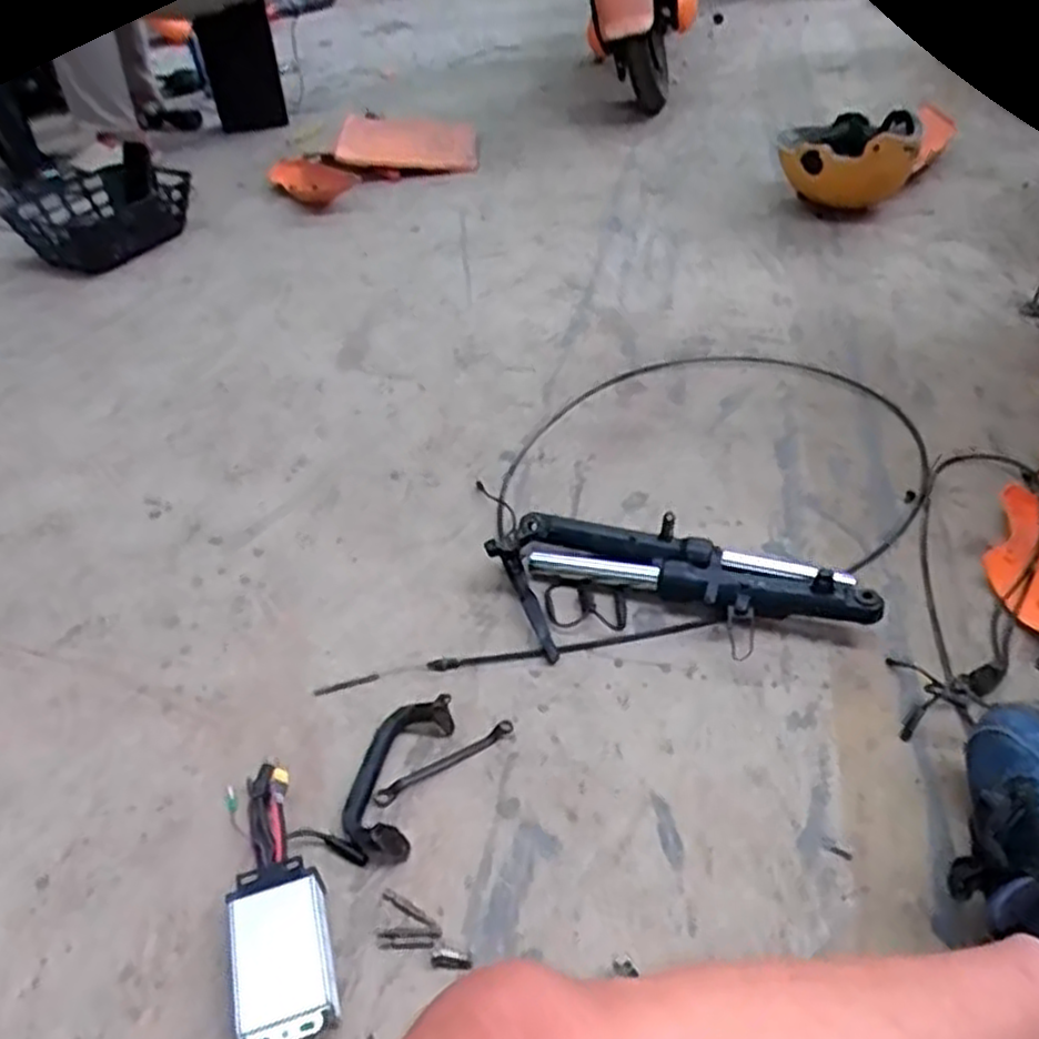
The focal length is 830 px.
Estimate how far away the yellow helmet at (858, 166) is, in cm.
160.2
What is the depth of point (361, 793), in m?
0.719
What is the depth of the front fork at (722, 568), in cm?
88.8
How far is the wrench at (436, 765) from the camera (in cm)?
75.5
